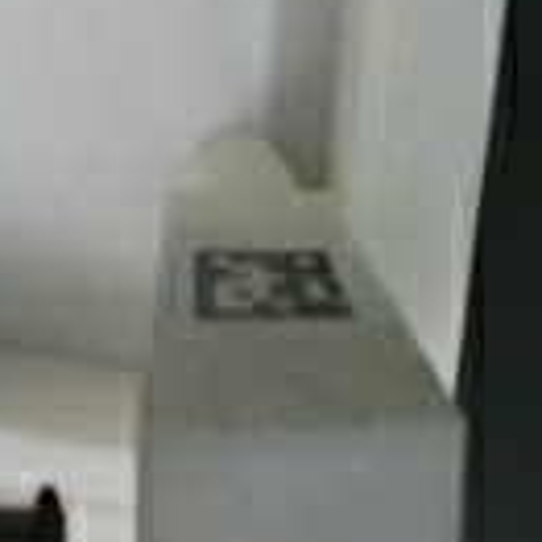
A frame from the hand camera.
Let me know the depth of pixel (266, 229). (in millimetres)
Approx. 106 millimetres.
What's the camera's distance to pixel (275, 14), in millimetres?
Approx. 146 millimetres.
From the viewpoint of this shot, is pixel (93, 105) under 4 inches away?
No.
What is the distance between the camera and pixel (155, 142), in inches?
Approx. 5.8 inches.
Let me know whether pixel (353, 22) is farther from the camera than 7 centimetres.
Yes.
